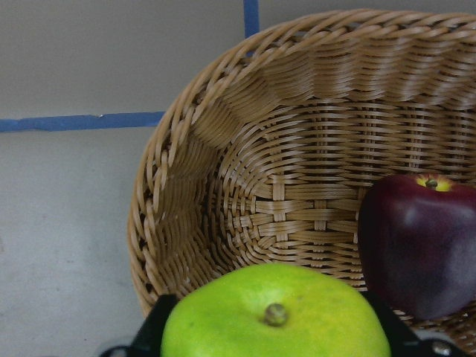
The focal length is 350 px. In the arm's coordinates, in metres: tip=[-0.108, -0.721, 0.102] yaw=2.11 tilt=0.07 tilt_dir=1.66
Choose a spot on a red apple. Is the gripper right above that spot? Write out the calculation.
Red apple: pixel (417, 232)
Spot straight below the gripper: (248, 240)
Gap right in the image ≈ 0.095 m
Gap up in the image ≈ 0.018 m
Image right, in the arm's axes = (cos(yaw), sin(yaw)) = (cos(2.11), sin(2.11)) = (-0.513, 0.858)
Image up, in the arm's axes = (-sin(yaw), cos(yaw)) = (-0.858, -0.513)
Move = gap right × image right + gap up × image up = 0.095 × (-0.513, 0.858) + 0.018 × (-0.858, -0.513) = (-0.064, 0.072) m
Goal = tip + move = (-0.108, -0.721) + (-0.064, 0.072) = (-0.172, -0.649) m
Distance to move = √((-0.064)² + 0.072²) = 0.096 m
Lined up (within 0.02 m)? 0.096 ≥ 0.02, so no
